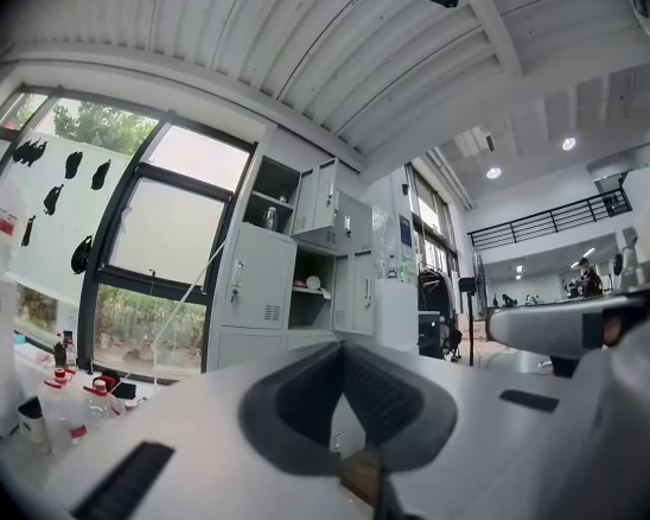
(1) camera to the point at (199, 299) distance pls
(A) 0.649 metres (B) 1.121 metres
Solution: B
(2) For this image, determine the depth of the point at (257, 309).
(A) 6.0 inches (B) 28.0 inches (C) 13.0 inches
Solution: B
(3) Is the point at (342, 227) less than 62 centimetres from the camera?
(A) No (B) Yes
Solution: A
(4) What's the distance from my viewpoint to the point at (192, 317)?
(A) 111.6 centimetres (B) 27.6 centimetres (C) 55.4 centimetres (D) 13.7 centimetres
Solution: A
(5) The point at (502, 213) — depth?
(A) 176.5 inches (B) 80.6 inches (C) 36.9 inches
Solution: A
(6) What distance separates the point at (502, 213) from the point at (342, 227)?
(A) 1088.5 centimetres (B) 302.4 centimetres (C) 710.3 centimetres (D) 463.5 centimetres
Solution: C
